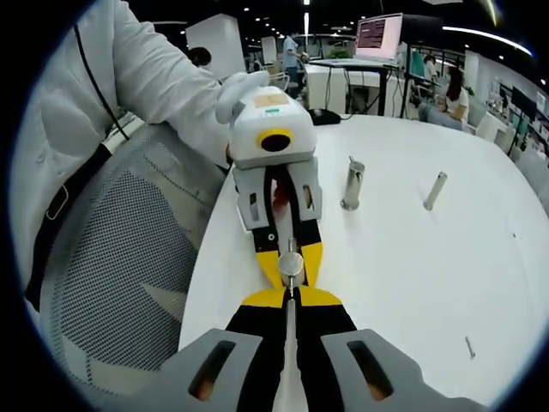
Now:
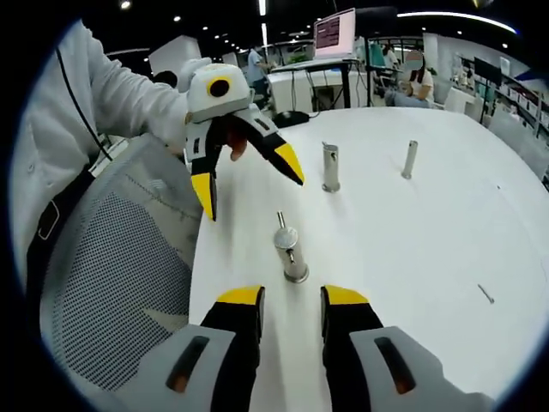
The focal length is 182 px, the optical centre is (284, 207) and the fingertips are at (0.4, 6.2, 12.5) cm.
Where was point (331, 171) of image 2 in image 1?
[353, 189]
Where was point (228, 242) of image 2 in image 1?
[237, 238]
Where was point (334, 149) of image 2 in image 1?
[360, 168]
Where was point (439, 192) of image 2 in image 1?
[456, 232]
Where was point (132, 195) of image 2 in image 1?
[146, 173]
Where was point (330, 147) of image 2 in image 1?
[357, 165]
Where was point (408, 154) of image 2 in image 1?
[435, 185]
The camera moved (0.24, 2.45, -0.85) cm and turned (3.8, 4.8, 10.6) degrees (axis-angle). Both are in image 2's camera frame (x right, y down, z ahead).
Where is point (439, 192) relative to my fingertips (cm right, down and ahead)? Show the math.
Match in image 1: (456, 232)
Lens distortion: too large to triangulate
Depth by eye ≈ 20.8 cm
Right of the camera ≈ 24.4 cm
Down from the camera ≈ -2.4 cm
Offset = (right, down, depth) - fingertips = (24.4, -2.4, 20.8) - (0.4, 6.2, 12.5) = (24.0, -8.6, 8.3) cm
Between the fingers? no
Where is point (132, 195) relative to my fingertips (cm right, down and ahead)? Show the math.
Match in image 1: (146, 173)
Lens distortion: too large to triangulate
Depth by eye ≈ 19.2 cm
Right of the camera ≈ -21.8 cm
Down from the camera ≈ -1.8 cm
Offset = (right, down, depth) - fingertips = (-21.8, -1.8, 19.2) - (0.4, 6.2, 12.5) = (-22.2, -8.0, 6.7) cm
Between the fingers? no
